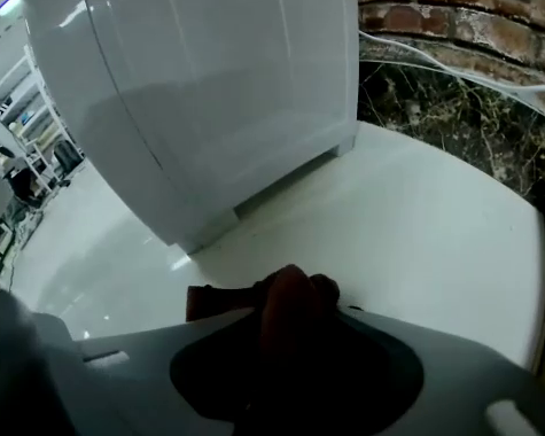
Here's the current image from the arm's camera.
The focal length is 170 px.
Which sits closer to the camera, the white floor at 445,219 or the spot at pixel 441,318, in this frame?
The spot at pixel 441,318

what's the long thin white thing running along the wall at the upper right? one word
Cable

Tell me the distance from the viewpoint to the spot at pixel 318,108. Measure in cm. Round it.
17 centimetres

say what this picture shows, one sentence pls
A wrist or gripper camera view of a glossy white boxy piece of furniture on a shiny white floor, with a dark reddish-brown object at the gripper in the foreground.

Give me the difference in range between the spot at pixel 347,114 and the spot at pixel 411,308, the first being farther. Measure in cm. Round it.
9 centimetres

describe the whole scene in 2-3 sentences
A glossy white cabinet-like unit stands on a shiny pale floor, seen tilted through a wide-angle lens. Brick and a dark veined surface are at the upper right, and white shelving with clutter is at the far left. The grey gripper fills the bottom of the frame, with a dark reddish-brown object in the middle.

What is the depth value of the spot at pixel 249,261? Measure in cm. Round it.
16 centimetres

